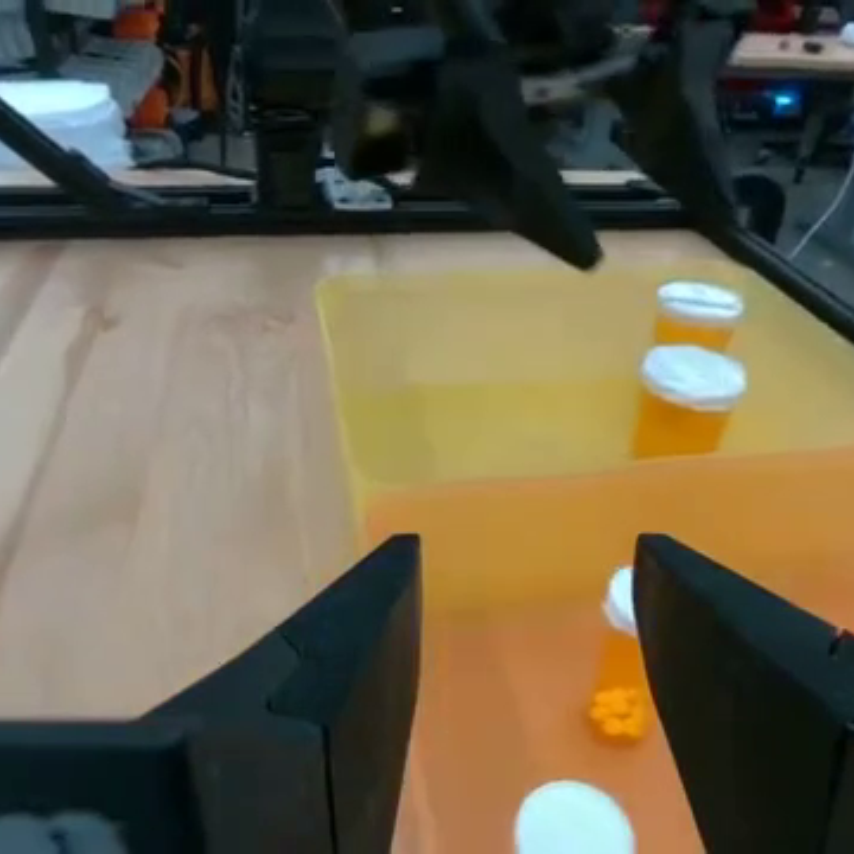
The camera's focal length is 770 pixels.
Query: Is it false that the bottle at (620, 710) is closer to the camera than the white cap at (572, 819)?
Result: yes
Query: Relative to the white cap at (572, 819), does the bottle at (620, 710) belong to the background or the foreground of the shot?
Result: the background
